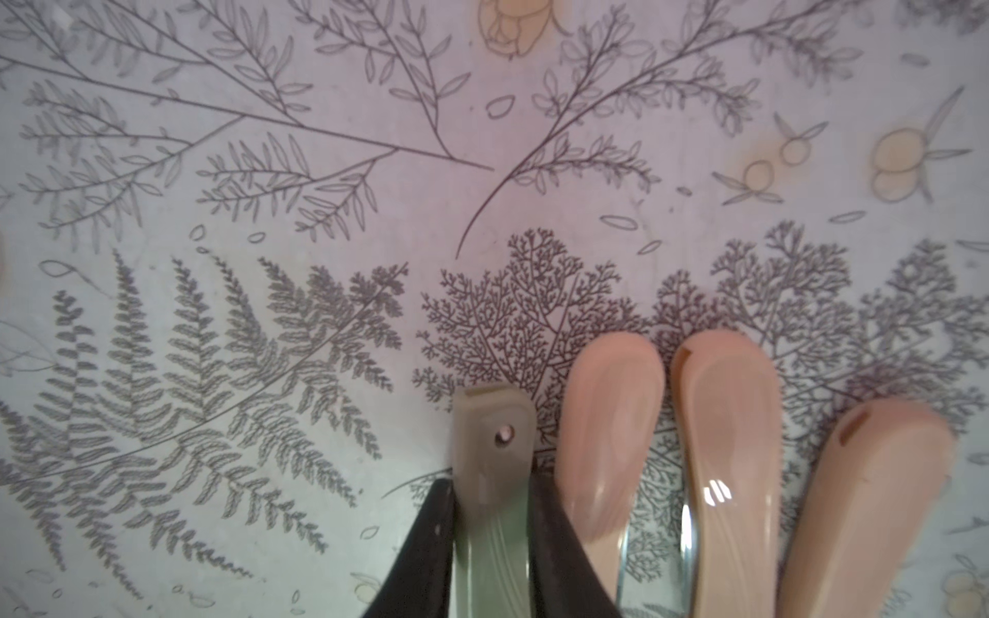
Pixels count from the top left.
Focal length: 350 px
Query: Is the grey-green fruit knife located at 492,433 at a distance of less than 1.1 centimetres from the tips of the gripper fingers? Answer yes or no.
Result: no
